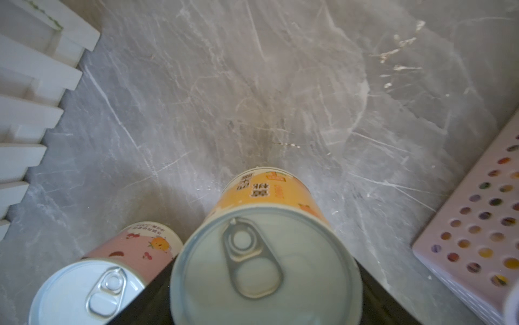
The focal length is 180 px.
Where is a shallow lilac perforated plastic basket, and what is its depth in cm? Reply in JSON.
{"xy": [465, 246], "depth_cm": 15.4}
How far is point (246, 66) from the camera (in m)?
0.177
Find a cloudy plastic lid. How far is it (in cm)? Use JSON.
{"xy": [298, 283], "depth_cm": 7.2}
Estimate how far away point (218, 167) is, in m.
0.178
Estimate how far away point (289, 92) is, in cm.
18.1
